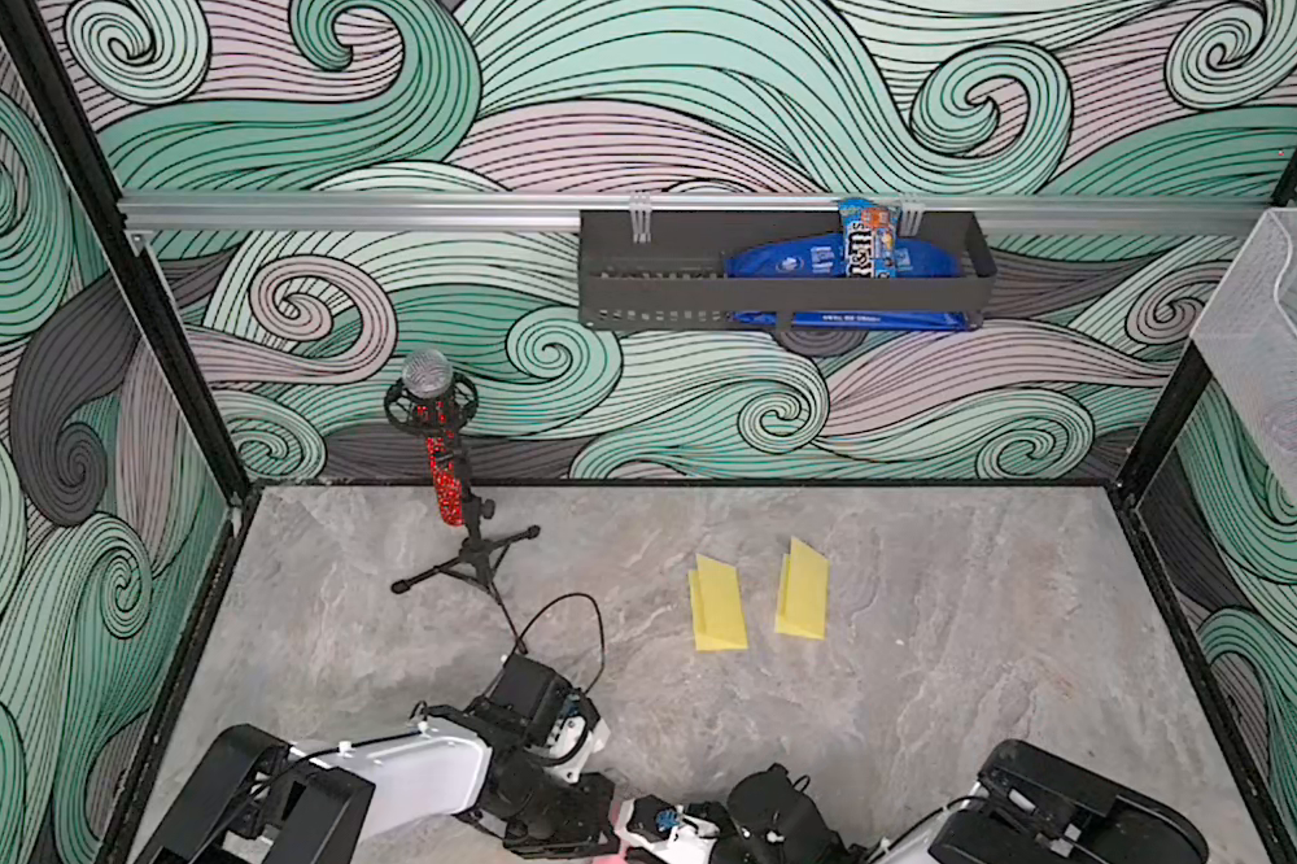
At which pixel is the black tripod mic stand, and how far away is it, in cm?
(442, 402), 97.9 cm
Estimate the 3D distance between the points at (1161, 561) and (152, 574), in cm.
124.6
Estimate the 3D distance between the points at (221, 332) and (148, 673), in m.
0.40
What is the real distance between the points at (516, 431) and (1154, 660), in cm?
80.5
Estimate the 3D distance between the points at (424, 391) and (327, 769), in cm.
53.5
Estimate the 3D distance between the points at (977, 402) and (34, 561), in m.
1.05
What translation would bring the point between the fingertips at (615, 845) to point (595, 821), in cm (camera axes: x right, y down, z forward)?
-1.4, -4.9, -9.4
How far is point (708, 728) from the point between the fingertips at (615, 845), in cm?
16.4
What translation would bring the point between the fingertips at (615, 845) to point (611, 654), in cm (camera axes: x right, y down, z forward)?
-0.9, -16.9, 15.6
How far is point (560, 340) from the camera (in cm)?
112.4
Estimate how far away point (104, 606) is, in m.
0.98
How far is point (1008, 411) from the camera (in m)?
1.20
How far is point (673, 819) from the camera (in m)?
0.78
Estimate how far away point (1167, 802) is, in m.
0.94
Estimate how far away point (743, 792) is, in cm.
77.4
